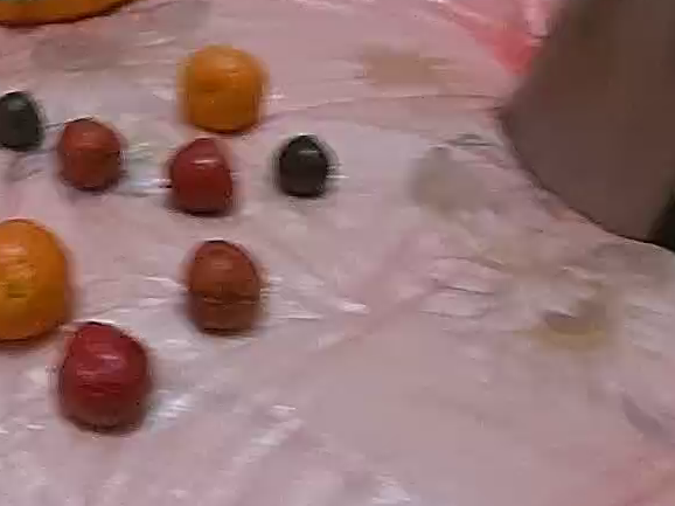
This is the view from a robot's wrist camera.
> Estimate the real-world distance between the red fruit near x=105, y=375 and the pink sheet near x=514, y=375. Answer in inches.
6.0 inches.
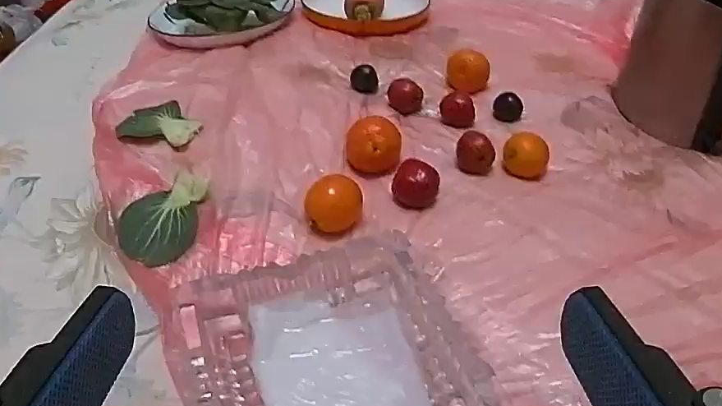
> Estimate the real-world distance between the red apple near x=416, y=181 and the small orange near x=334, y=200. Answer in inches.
2.4 inches.
